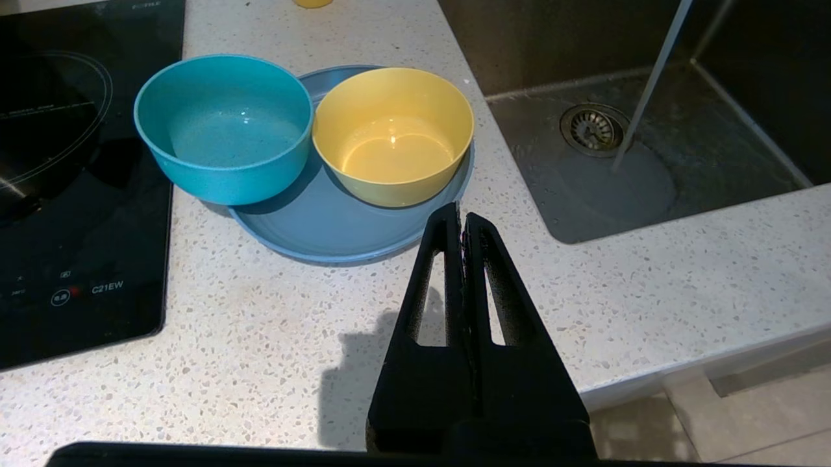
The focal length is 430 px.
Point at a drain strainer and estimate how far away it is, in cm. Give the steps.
Location: (593, 122)
Endpoints: (562, 115), (621, 140)
Apparent span = sqrt((621 - 562)^2 + (140 - 115)^2) = 64 px
Physical span: about 9.7 cm
Distance = focal length * physical span / apparent span = 430 * 9.7 / 64 = 65.2 cm
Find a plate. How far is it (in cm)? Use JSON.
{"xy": [315, 224], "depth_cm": 32.2}
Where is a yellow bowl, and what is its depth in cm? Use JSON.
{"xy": [393, 117], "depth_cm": 36.3}
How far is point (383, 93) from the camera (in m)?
0.355
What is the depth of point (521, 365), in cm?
8.1
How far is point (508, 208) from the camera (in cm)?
33.5
